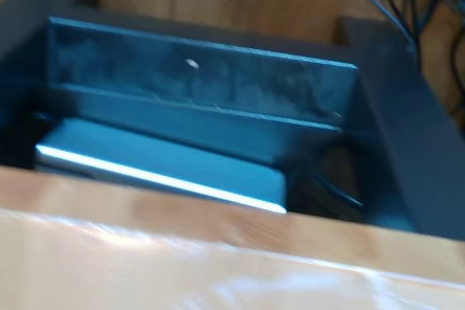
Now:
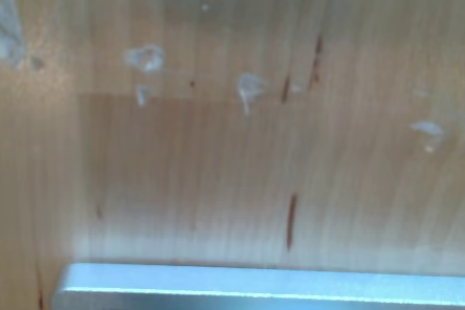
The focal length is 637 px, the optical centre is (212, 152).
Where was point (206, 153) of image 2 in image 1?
out of view
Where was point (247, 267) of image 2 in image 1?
out of view
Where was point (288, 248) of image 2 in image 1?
out of view
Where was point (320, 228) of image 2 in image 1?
out of view
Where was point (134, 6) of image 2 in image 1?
out of view
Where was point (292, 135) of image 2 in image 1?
out of view
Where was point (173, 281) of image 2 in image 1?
out of view
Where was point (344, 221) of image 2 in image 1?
out of view
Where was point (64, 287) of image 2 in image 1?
out of view
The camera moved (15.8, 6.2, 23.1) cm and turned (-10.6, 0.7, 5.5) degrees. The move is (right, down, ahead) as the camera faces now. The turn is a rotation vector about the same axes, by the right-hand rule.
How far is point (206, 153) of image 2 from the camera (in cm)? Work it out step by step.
Same point in image 1: out of view, so can't triangulate
Depth ~ 12.8 cm
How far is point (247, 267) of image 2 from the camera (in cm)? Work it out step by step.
Same point in image 1: out of view, so can't triangulate
Depth ~ 14.6 cm
